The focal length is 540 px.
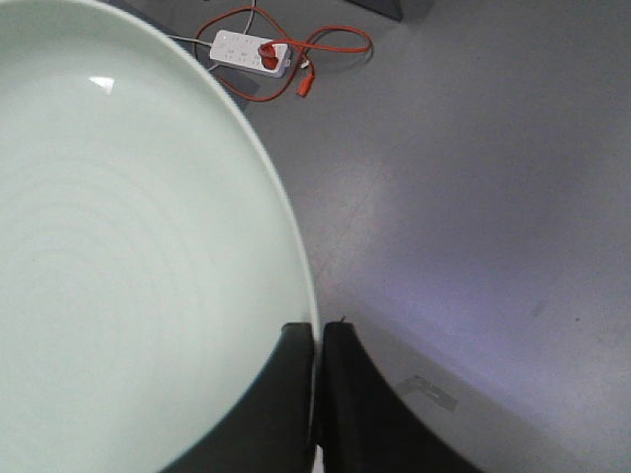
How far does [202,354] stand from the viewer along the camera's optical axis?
160 millimetres

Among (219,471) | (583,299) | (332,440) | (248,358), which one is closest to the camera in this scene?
(219,471)

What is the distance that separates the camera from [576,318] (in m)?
1.03

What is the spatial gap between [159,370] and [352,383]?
0.302ft

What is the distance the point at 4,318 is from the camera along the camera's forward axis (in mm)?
174

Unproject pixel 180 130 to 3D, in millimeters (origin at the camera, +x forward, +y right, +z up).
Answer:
(160, -40, 32)

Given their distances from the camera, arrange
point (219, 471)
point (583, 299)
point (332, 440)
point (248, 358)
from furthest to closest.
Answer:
point (583, 299)
point (248, 358)
point (332, 440)
point (219, 471)

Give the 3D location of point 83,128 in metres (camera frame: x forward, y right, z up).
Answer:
(0.167, -0.071, 0.033)

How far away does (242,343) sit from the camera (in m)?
0.16

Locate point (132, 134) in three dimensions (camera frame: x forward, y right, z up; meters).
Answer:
(0.164, -0.055, 0.031)

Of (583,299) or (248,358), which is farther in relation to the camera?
(583,299)

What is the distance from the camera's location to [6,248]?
0.17 m

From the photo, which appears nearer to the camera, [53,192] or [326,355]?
[326,355]

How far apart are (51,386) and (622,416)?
3.465 feet

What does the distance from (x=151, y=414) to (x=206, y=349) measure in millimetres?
26

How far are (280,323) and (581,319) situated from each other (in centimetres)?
102.5

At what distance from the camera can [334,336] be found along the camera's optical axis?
0.11 meters

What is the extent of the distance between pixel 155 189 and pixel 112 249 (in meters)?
0.02

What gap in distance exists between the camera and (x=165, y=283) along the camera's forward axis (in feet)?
0.54

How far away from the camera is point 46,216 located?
0.561 feet

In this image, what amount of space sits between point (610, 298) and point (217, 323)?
3.422 ft

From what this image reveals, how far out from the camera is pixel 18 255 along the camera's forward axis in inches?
6.82
